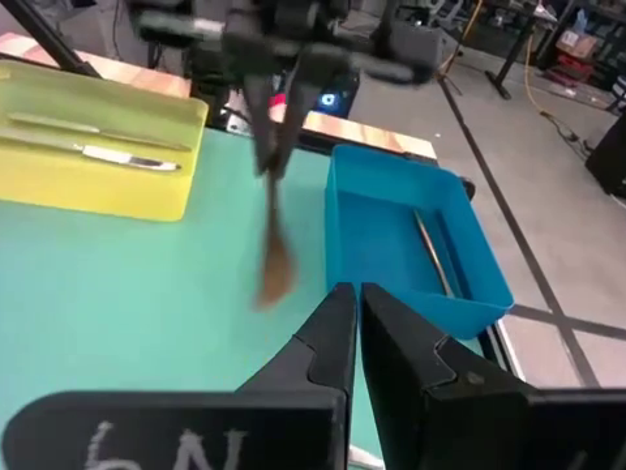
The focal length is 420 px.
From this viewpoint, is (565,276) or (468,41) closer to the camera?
(565,276)

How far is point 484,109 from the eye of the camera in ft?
12.308

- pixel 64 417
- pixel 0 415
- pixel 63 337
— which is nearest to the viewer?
pixel 64 417

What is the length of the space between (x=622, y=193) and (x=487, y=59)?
86.06 inches

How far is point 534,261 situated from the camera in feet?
7.054

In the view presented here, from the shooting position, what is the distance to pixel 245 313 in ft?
1.351

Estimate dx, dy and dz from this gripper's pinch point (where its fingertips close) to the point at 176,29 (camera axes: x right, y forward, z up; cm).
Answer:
(-9.1, 13.4, 13.6)

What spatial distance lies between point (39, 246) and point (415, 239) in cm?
43.2

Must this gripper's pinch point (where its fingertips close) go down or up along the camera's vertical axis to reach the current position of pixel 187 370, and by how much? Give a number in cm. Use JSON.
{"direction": "down", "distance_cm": 9.4}

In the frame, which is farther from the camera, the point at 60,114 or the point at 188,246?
the point at 60,114

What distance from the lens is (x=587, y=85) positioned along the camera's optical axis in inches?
187.48

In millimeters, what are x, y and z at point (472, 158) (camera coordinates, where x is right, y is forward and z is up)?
(1111, 2910, 530)

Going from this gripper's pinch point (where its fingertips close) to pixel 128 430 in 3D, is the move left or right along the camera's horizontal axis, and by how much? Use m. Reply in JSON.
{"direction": "left", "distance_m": 0.028}

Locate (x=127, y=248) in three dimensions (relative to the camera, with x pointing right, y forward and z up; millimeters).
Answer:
(-188, 435, -14)

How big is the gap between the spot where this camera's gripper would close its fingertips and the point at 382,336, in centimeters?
2.7

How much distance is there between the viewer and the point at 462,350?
7.0 cm

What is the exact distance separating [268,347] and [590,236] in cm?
271.7

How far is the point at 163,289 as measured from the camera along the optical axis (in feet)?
1.342

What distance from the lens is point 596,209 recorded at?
279.8cm

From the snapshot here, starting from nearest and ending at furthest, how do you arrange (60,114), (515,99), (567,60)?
(60,114), (515,99), (567,60)

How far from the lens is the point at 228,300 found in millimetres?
419

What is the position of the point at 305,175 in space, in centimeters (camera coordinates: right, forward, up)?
(-1.0, 62.1, 8.7)

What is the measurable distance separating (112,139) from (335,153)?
0.291m

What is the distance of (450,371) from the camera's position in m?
0.063

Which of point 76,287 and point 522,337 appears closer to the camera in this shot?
point 76,287

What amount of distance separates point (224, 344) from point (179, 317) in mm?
49

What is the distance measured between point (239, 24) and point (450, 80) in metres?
4.367
